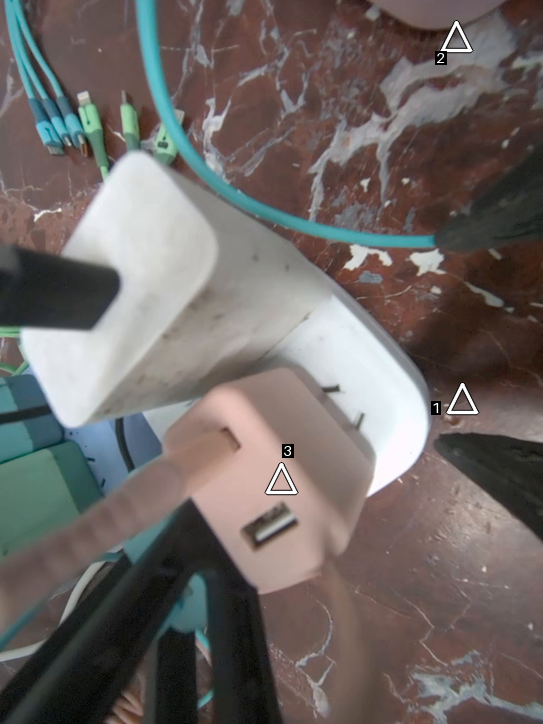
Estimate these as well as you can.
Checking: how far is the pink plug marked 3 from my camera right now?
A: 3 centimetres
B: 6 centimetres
B
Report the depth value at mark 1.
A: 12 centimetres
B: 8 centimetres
A
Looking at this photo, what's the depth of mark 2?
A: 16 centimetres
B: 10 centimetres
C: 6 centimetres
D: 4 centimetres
B
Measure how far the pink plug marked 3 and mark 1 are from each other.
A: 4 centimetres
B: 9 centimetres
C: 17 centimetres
B
